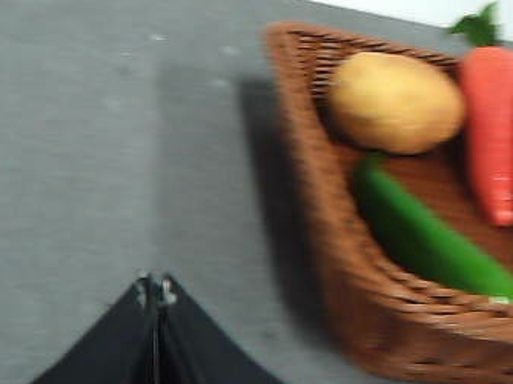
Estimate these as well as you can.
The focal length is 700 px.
To place the tan potato at the orange carrot, which direction across the image would it travel, left or right?
A) left B) right

B

Are the parallel jaws to the left of the pepper?
A) No B) Yes

B

In image coordinates, must the tan potato move up or down to reach the pepper?
A) up B) down

B

Say the robot moves its gripper 43 centimeters forward in the direction it's pointing. Would the fingertips end up short of where they'd be level with the tan potato?
A) Yes B) No

B

gripper goes 70 centimeters forward, fingertips short of the orange carrot?
A) No B) Yes

A

